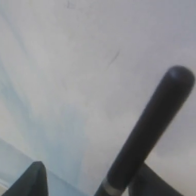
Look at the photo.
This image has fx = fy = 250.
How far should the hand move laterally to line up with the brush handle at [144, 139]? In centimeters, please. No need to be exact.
Close to 2 cm right.
